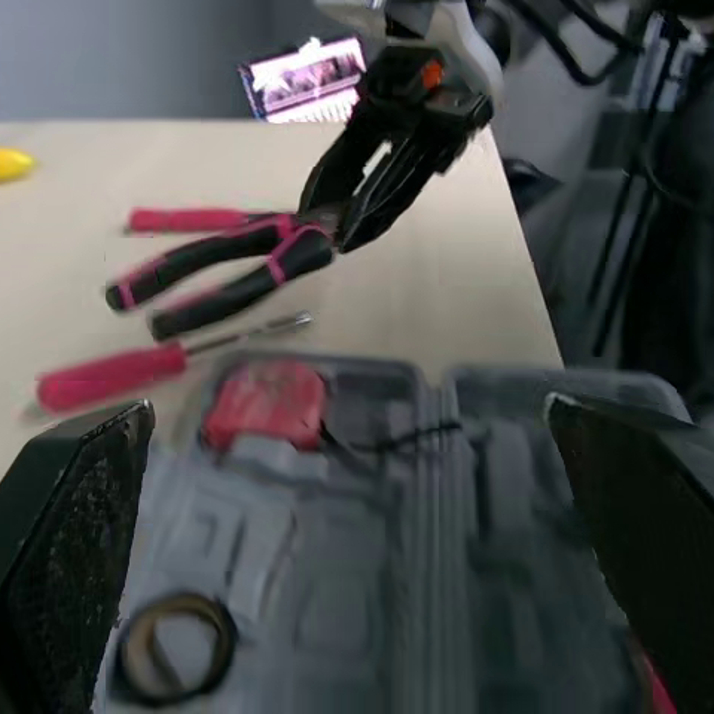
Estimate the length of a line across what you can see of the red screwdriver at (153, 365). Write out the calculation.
Actual size ~ 17.3 cm
Endpoints: (37, 397), (310, 322)
Size in the image = sqrt((310 - 37)**2 + (397 - 322)**2) = 283 px
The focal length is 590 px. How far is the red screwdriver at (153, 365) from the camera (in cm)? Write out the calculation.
Depth = focal length * actual size / size in the image = 590 * 17.3 / 283 = 36.1 cm
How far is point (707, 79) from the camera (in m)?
0.844
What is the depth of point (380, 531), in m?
0.248
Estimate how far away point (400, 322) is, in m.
0.384
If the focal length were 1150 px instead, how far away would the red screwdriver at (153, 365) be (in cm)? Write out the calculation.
Depth = focal length * actual size / size in the image = 1150 * 17.3 / 283 = 70.3 cm
